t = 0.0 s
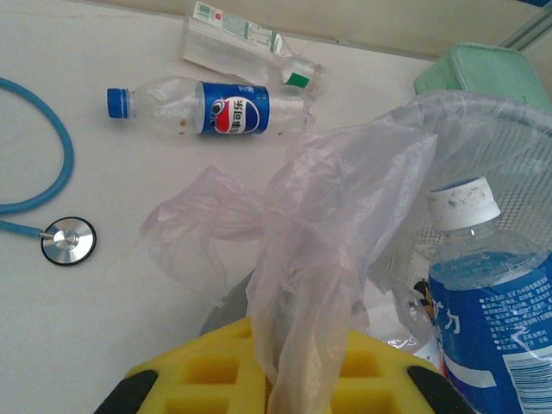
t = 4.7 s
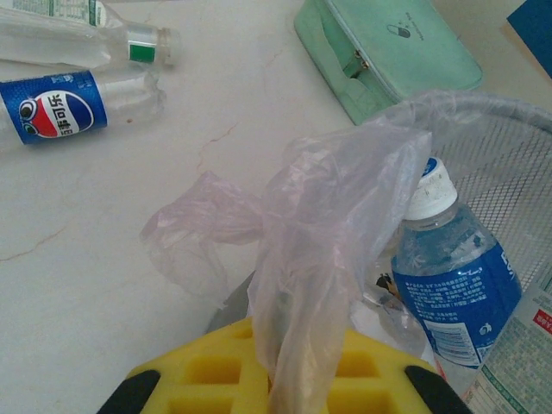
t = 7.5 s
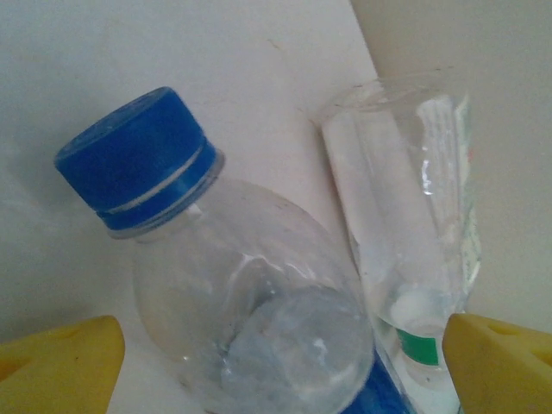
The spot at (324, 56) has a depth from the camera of 17.0 centimetres.
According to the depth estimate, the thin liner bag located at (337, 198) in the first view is 8.4 centimetres from the camera.
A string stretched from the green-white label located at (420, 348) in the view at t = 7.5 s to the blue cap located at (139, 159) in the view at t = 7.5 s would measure 21.0 centimetres.
